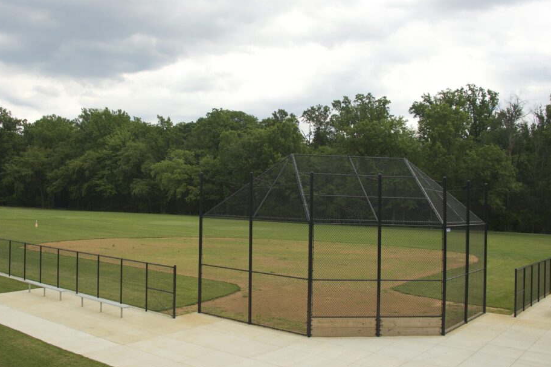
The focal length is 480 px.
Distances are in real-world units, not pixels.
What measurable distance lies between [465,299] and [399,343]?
306cm

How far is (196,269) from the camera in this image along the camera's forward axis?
983 inches

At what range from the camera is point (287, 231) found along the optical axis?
45.2 m

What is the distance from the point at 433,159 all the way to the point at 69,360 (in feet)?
174

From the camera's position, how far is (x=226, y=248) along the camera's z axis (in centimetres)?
3481

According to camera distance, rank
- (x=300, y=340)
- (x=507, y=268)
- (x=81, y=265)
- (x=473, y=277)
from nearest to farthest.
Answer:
(x=300, y=340)
(x=473, y=277)
(x=81, y=265)
(x=507, y=268)

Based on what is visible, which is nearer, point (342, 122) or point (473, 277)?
point (473, 277)

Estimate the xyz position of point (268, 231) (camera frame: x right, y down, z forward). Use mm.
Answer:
(-679, 4524, 45619)

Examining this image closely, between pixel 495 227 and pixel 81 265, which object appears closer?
pixel 81 265

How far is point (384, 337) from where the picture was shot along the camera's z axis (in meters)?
13.1

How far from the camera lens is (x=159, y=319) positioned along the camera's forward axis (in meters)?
14.1

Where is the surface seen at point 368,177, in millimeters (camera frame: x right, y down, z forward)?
(2862, -189, 14981)

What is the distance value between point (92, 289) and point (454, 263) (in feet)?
60.3

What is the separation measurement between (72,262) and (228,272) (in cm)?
829

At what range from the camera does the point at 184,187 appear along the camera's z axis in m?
76.3

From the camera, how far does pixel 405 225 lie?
13.3m

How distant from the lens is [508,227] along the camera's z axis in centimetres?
6183

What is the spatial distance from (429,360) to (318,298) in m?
8.25

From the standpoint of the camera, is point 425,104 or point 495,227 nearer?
point 495,227

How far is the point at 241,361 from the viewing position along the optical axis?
35.0 feet

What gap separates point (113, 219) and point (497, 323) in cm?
5382

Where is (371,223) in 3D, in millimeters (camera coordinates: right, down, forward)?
(2644, 1102, 13429)

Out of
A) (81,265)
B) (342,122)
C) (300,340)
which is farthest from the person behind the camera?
(342,122)
